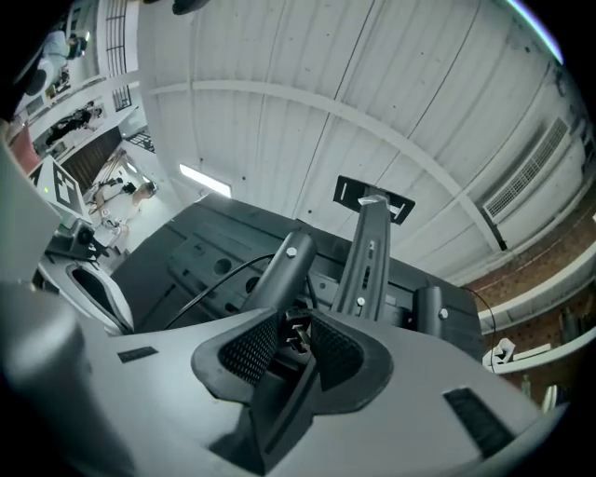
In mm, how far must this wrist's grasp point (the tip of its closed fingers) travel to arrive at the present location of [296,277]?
62

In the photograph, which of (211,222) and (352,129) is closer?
(211,222)

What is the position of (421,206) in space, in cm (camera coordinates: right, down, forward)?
(137.3, -35.7, 120.5)

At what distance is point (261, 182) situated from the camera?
198.6 cm

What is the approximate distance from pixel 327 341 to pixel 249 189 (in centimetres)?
242.5

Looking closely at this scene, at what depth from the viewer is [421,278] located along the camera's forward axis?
329 mm

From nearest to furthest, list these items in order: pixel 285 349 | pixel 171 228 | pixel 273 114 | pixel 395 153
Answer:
pixel 285 349
pixel 171 228
pixel 395 153
pixel 273 114

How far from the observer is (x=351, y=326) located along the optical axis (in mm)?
70

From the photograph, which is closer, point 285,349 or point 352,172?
point 285,349

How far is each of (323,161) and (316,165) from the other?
0.327 feet

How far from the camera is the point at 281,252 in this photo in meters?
0.181

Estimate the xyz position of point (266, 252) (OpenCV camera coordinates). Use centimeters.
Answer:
(-4.9, 2.2, 24.0)

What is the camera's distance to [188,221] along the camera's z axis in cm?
40.8

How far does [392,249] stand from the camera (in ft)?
5.855

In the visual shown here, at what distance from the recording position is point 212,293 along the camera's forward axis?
18.4cm

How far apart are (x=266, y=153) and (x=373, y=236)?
179.7 centimetres

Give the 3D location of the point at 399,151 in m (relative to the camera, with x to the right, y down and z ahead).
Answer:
(0.959, -0.810, 0.997)

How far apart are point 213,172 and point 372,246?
2.830 meters

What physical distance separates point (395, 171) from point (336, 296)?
152.3cm

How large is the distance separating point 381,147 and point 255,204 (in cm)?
202.3

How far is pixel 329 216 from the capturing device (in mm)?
1925

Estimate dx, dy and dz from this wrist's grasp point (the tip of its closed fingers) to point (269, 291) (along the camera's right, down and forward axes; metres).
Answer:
(-0.021, 0.005, 0.044)

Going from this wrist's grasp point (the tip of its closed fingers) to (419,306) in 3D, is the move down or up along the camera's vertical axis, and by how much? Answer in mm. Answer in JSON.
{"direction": "down", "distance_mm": 41}

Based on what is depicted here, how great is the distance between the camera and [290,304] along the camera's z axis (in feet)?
0.511

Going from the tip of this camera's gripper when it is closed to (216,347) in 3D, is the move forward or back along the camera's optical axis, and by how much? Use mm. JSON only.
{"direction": "back", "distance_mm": 59}

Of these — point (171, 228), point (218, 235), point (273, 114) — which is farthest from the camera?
point (273, 114)

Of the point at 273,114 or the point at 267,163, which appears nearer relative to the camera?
the point at 273,114
